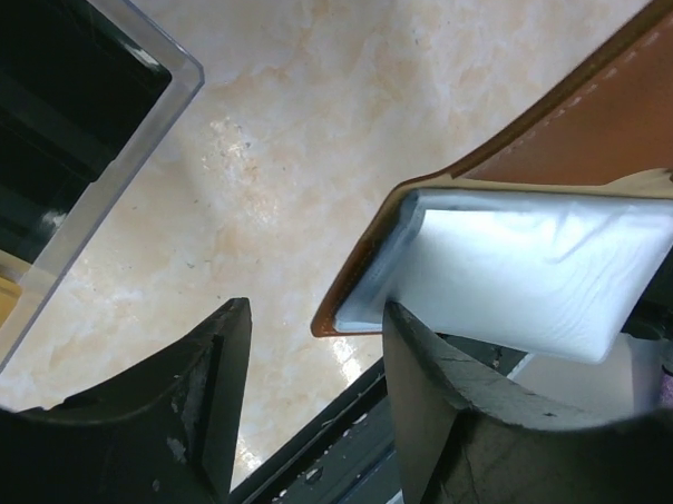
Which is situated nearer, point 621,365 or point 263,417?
point 263,417

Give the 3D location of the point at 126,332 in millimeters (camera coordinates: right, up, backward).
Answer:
(-127, -48, -285)

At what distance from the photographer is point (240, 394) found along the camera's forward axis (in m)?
0.130

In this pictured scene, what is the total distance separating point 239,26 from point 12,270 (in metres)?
0.182

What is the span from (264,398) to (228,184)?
166 mm

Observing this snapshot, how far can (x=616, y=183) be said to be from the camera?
11.9 centimetres

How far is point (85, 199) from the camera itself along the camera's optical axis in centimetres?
25.1

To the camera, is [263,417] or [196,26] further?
[263,417]

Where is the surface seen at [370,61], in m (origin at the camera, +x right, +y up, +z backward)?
(0.023, 0.132, -0.335)

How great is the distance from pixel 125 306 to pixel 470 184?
23.4cm

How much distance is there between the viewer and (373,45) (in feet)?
1.093

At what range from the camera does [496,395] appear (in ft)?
0.260

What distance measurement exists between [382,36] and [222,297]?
8.31 inches

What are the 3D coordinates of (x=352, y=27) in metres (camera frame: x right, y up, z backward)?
(0.010, 0.149, -0.319)

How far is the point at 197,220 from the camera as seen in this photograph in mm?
292

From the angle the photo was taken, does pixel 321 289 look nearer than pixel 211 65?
No

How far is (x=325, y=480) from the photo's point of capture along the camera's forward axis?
424mm

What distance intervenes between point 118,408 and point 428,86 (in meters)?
0.354

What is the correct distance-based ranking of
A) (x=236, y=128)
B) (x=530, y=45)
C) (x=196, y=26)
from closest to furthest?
(x=196, y=26) → (x=236, y=128) → (x=530, y=45)

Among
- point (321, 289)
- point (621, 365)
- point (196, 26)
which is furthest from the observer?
point (621, 365)

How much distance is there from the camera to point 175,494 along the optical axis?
7.2 centimetres

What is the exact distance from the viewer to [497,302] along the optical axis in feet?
0.487

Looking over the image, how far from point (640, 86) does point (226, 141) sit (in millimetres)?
247
